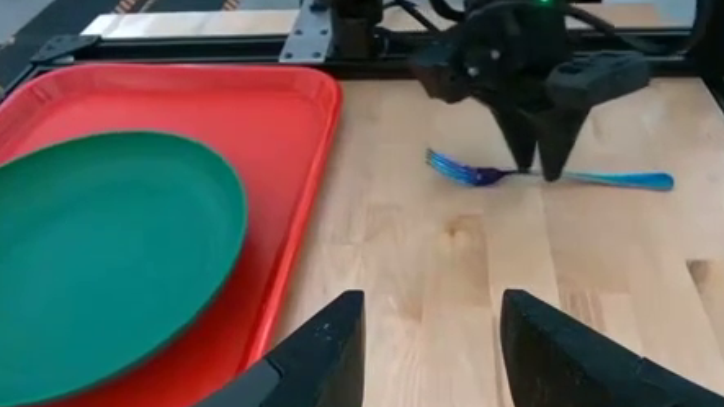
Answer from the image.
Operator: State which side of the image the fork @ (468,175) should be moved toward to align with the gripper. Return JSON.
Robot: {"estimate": "left"}
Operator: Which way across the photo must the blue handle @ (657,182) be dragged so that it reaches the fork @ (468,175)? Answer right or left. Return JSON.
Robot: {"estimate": "left"}
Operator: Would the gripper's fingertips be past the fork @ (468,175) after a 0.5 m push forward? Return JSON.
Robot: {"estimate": true}
